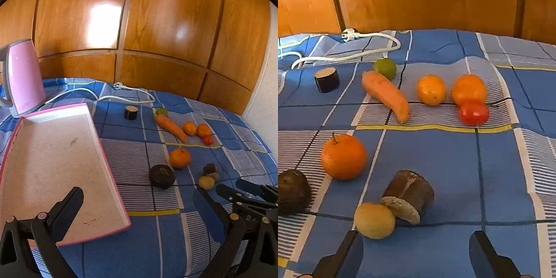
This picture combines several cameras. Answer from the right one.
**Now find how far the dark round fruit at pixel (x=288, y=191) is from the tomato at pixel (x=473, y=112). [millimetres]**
181

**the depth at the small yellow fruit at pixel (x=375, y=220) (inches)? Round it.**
6

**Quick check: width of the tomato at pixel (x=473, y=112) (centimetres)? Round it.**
3

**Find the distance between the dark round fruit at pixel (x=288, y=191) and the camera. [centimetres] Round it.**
16

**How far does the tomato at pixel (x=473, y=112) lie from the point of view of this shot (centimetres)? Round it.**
22

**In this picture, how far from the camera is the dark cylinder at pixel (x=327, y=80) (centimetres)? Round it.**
29

